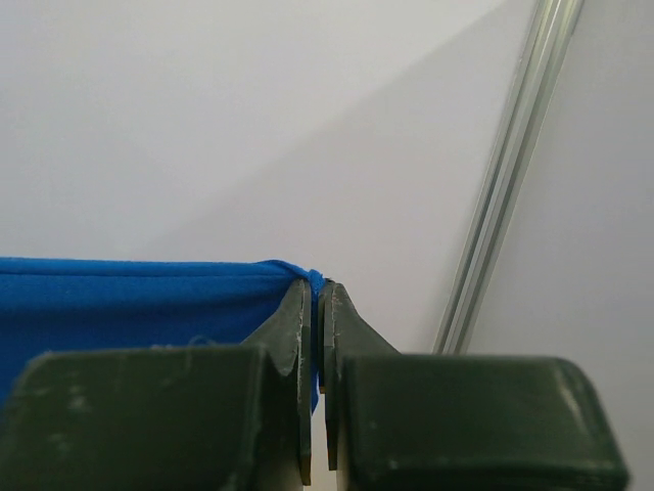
Estimate the extra distance from the camera to the point at (157, 69) compared with the point at (473, 402). Report lengths in centimetres. Say it as you would aloud. Thirty-four centimetres
Estimate the extra distance from the camera to the point at (552, 23) compared with the point at (625, 250). Report lengths in centimetres. Say it as you would aloud. Six centimetres
Say which is nearer to the lens: the point at (414, 287) or the point at (634, 151). The point at (634, 151)
What's the depth of the point at (612, 167) in this frame? Report lengths in centimetres. Say it as you would aloud. Thirty-eight centimetres
If I drew a straight line from the point at (612, 167) to the point at (414, 287), how long would it be? Report lengths in centimetres. Say it as you would aloud. Twenty-five centimetres
